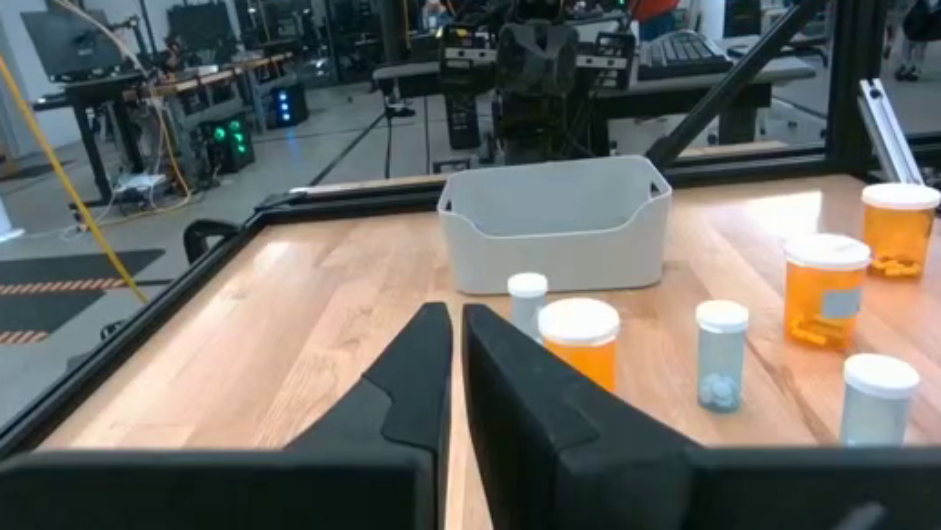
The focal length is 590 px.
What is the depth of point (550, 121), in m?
0.71
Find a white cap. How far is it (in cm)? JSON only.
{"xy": [878, 372], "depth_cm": 26.3}
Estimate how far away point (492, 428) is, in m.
0.08
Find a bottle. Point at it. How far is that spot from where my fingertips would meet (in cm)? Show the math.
Where the fingertips would meet: at (457, 332), depth ≈ 11.0 cm
Bottle: at (723, 315), depth ≈ 32.5 cm
Ahead = object depth - fingertip depth = 32.5 - 11.0 = 21.5 cm
Right of the fingertips ≈ 16.8 cm
Down from the fingertips ≈ 2.9 cm
Straight-line distance = √(ahead² + right² + down²) = √(21.5² + 16.8² + 2.9²) = 27.4 cm
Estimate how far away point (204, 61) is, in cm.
503.6
